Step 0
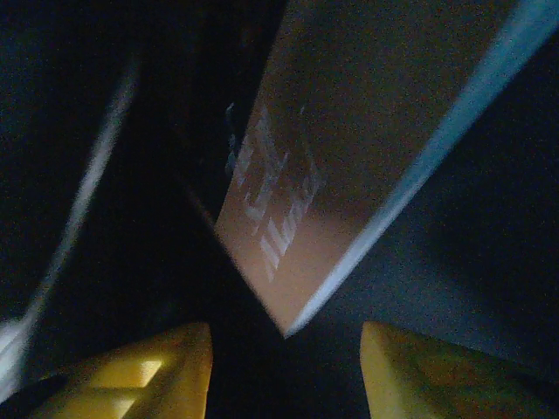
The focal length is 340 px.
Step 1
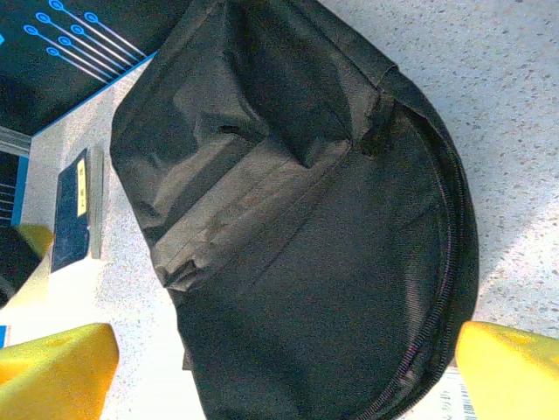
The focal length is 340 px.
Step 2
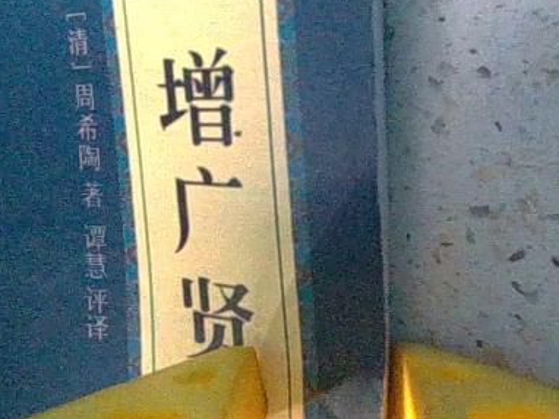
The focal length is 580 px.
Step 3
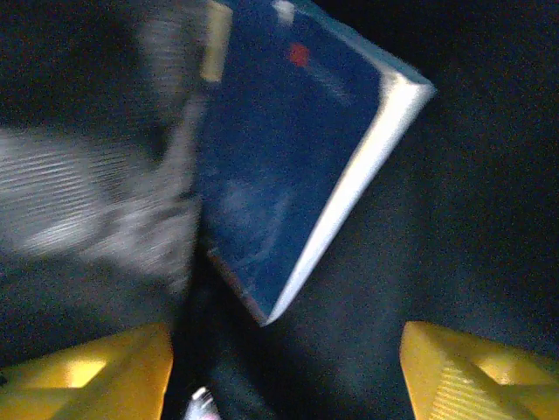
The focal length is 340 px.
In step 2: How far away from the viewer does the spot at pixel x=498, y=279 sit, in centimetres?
8.3 cm
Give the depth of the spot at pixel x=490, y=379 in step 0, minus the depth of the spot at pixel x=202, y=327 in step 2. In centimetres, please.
-3.4 cm
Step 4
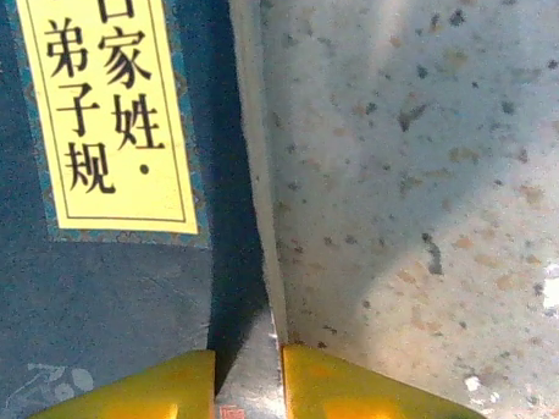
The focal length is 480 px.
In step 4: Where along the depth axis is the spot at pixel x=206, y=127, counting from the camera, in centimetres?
7.7 cm
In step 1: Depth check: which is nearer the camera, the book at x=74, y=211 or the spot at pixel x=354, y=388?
the spot at pixel x=354, y=388
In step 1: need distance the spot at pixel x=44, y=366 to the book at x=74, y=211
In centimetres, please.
56.7 cm
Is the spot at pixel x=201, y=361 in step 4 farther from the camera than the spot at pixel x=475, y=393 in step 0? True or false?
true
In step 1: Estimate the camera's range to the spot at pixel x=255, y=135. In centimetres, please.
28.0 cm
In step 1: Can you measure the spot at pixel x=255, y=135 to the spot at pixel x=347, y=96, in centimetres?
7.8 cm
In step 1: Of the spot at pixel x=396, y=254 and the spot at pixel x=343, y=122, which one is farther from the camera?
the spot at pixel x=343, y=122
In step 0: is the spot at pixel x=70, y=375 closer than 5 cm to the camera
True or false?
false
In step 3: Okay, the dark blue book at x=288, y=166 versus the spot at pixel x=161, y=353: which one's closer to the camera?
the spot at pixel x=161, y=353
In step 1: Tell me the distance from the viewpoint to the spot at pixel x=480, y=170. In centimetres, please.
26.2 cm
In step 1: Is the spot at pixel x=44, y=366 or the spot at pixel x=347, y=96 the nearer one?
the spot at pixel x=44, y=366
